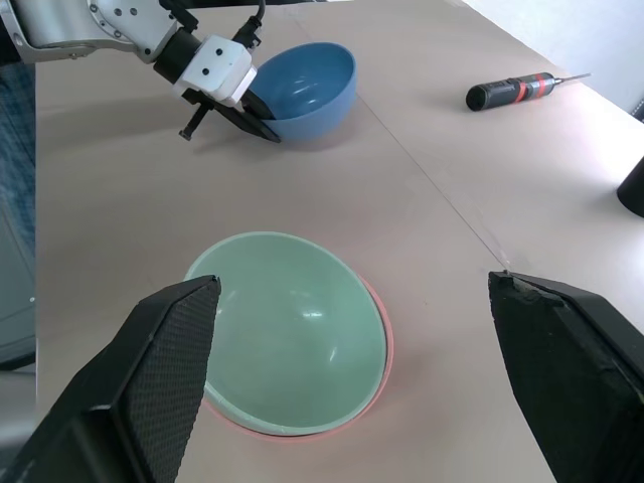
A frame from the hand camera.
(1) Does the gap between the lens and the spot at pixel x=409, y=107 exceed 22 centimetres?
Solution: Yep.
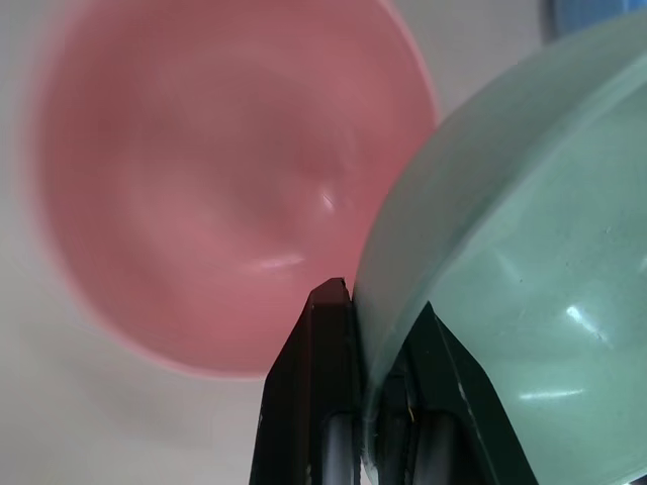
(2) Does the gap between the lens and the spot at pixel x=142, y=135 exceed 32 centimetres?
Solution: Nope.
